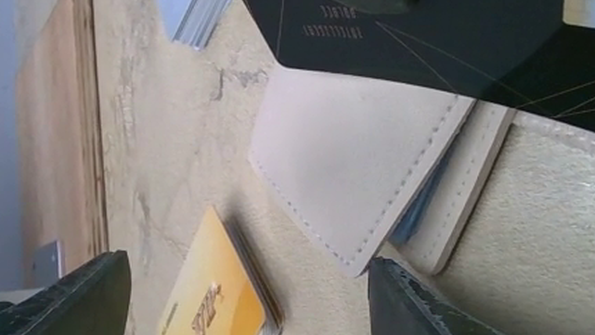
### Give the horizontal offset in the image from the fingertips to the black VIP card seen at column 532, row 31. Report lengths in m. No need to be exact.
Right by 0.05 metres

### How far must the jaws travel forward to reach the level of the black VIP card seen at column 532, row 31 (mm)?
8 millimetres

